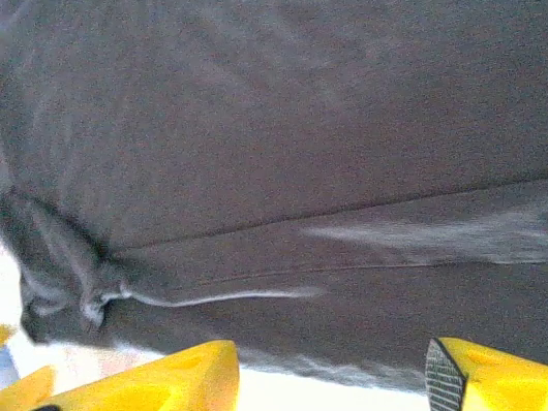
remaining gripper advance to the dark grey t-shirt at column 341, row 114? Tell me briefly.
0.14 metres or so.
